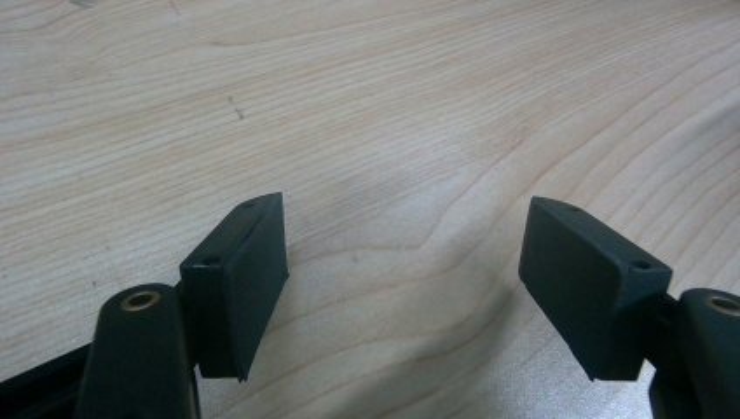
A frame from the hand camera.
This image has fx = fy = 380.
Operator: Could you check if the spot at 215,315 is closer to the camera than 5 inches? (Y/N)
Robot: Y.
Operator: Need depth of the spot at 592,343 from the camera.
Robot: 2.8 inches.
Operator: Q: distance between the spot at 252,292 and the spot at 11,276?
Robot: 3.1 inches.
Operator: What distance is the spot at 236,63 from the camera at?
Robot: 5.6 inches.
